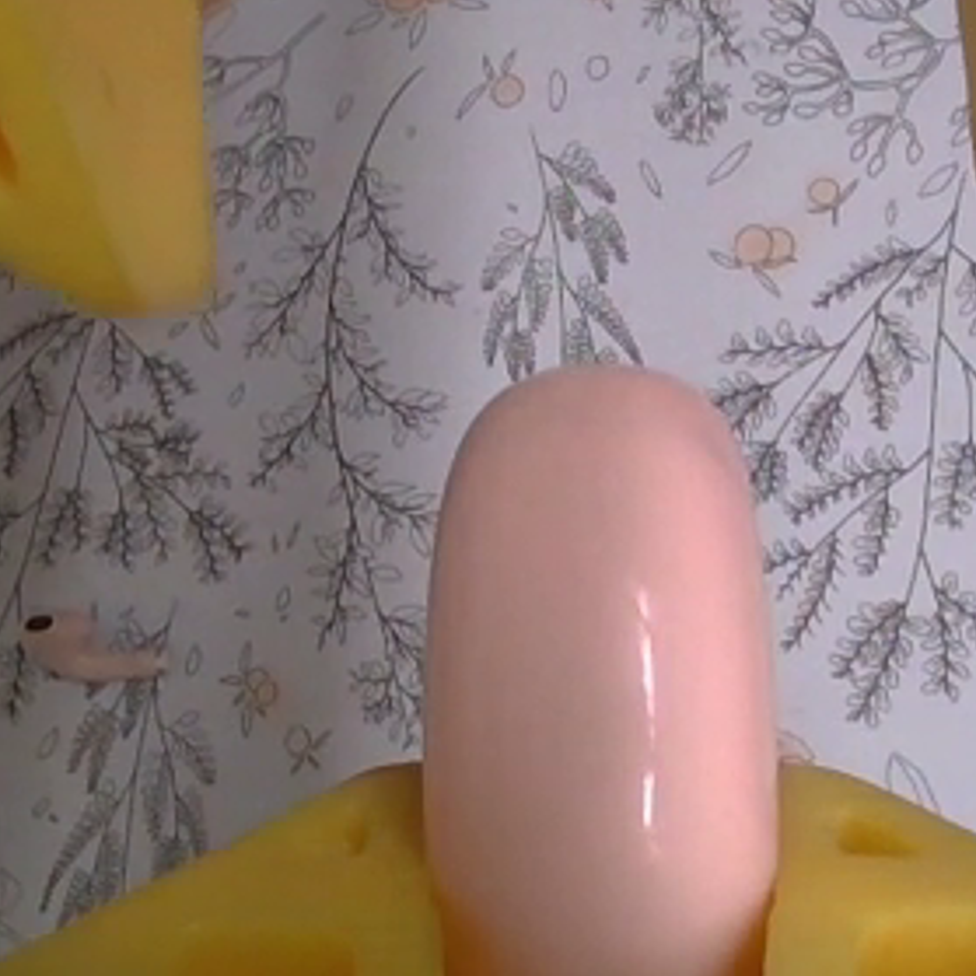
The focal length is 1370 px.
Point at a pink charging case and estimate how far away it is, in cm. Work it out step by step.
Location: (603, 697)
Edge pixels: (425, 755), (778, 755)
Apparent span = 778 - 425 = 353 px
Real span ~ 1.9 cm
Distance from the camera = focal length * real span / apparent span = 1370 * 1.9 / 353 = 7.4 cm
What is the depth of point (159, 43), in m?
0.087
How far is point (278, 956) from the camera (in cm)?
7.0
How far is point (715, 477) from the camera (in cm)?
8.1
